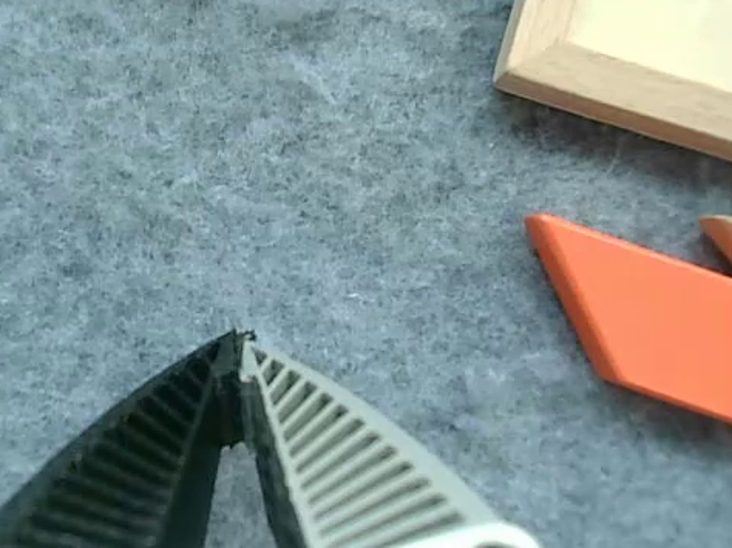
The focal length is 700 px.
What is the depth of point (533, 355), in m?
0.135
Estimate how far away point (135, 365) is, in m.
0.135
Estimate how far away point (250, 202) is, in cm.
13.7
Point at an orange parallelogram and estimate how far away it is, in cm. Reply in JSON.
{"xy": [666, 328], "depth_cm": 12.6}
